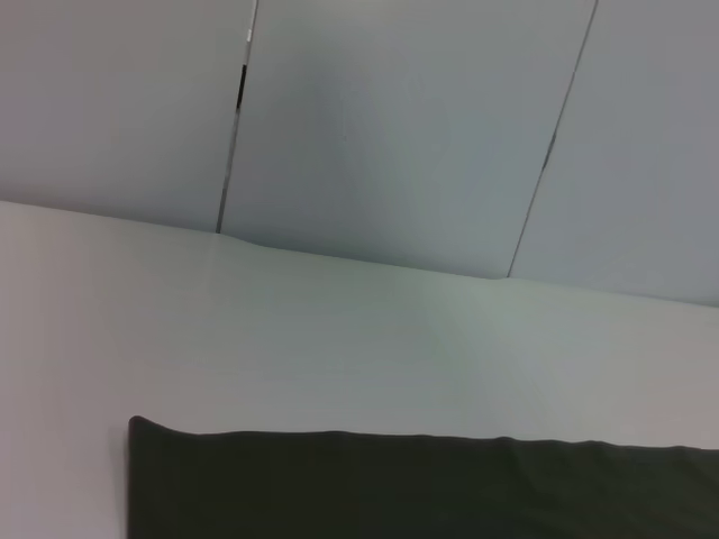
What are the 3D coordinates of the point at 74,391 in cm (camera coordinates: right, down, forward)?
(-18.0, 7.6, 44.6)

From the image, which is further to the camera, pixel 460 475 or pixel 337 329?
pixel 337 329

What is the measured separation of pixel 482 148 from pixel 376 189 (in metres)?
0.139

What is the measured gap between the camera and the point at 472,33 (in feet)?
2.565

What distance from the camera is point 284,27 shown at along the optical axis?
73.7cm

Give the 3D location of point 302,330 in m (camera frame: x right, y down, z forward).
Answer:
(-0.045, 0.051, 0.616)

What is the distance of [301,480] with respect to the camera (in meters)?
0.414

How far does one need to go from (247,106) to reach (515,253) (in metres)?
0.396

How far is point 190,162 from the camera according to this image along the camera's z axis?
30.77 inches

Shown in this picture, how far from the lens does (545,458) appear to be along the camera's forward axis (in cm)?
50.3

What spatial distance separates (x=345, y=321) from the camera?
655 mm

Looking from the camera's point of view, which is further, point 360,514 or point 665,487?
point 665,487

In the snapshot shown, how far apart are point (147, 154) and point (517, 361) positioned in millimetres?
458

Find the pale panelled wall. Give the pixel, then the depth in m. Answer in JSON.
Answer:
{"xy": [393, 125], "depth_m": 0.803}

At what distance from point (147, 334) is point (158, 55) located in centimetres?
34.3

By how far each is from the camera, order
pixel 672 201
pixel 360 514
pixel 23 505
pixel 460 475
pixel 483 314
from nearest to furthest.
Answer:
pixel 23 505, pixel 360 514, pixel 460 475, pixel 483 314, pixel 672 201

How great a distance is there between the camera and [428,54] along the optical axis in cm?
78.0

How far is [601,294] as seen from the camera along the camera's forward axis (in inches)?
37.51
